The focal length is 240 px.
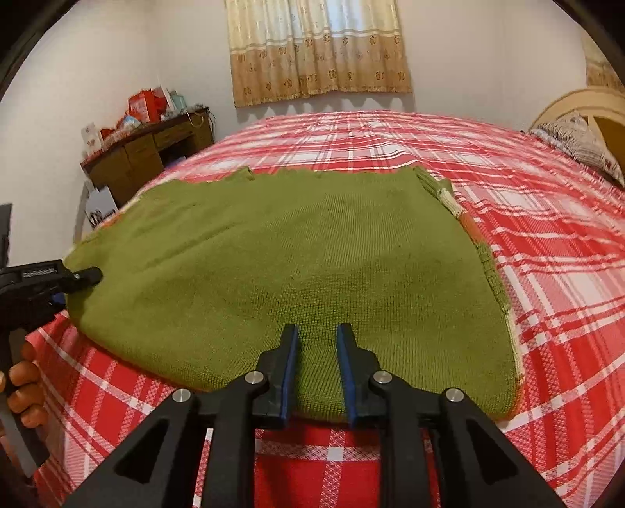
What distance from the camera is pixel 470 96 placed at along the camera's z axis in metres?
1.320

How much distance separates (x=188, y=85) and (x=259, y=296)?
262.5 cm

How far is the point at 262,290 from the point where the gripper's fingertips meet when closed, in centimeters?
3.9

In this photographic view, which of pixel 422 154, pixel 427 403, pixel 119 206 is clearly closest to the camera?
pixel 427 403

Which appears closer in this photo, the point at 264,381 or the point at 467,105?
the point at 264,381

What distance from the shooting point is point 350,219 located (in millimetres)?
174

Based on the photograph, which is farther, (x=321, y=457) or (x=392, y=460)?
(x=321, y=457)

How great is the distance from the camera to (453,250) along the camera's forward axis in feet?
0.424

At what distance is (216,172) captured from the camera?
0.372 meters

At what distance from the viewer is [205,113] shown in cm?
171.9

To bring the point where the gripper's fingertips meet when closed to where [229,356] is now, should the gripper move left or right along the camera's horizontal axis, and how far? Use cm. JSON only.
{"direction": "left", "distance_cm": 4.2}

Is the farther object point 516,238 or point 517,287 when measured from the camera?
point 516,238

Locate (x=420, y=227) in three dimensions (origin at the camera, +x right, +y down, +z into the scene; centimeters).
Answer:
(7.3, -2.9, 15.2)

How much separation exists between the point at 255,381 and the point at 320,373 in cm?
3.6

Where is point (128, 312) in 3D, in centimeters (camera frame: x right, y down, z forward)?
(-12.9, 2.9, 12.8)

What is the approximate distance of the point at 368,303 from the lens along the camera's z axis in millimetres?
119

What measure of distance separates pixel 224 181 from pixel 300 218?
0.193 m

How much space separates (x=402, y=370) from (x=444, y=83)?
2.289 meters

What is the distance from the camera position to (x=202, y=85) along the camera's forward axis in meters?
1.593

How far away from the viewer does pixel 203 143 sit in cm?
180.5

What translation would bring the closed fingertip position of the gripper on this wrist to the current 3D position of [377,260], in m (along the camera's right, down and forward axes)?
(0.035, -0.042, 0.004)

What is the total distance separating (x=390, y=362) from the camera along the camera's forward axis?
0.322 feet

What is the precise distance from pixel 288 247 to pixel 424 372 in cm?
11.0

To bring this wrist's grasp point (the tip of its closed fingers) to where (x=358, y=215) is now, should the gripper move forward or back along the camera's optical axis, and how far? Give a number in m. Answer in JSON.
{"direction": "forward", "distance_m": 0.047}

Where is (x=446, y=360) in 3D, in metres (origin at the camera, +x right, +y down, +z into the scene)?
(0.060, 0.041, 0.092)

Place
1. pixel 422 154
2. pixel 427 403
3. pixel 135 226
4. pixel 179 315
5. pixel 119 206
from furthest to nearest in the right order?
1. pixel 119 206
2. pixel 422 154
3. pixel 135 226
4. pixel 179 315
5. pixel 427 403

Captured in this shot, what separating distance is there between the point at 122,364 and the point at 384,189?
25.6 centimetres
